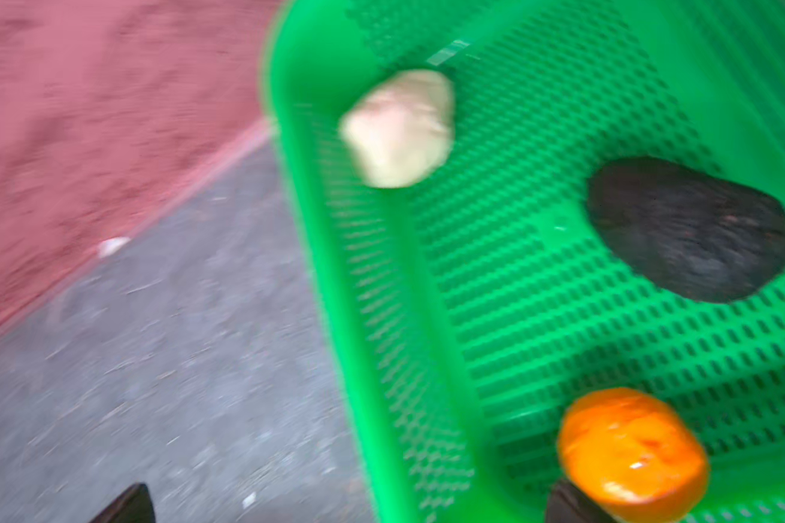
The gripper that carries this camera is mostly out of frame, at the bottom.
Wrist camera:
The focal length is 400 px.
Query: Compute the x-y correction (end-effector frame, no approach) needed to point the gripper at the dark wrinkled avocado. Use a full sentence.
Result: Along its own axes, the gripper should go toward the dark wrinkled avocado by 16.5cm right and 2.2cm up.
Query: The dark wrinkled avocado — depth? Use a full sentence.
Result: The z-distance from the camera to the dark wrinkled avocado is 18.6cm.
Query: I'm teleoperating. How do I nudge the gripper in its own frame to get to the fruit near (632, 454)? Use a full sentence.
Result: The TCP reaches the fruit near (632, 454) after a tool-frame translation of 13.7cm right, 6.7cm down and 7.1cm forward.
